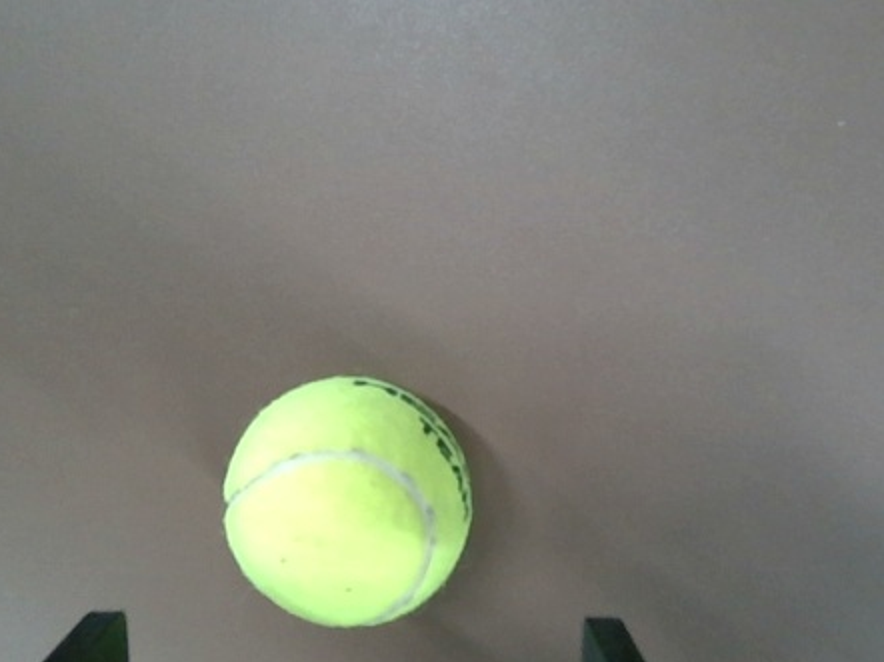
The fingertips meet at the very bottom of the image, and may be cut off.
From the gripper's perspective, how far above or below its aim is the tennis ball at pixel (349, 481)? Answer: 0.029 meters up
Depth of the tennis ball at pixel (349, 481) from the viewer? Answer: around 0.177 meters
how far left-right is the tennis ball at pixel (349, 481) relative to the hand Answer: 0.004 meters left
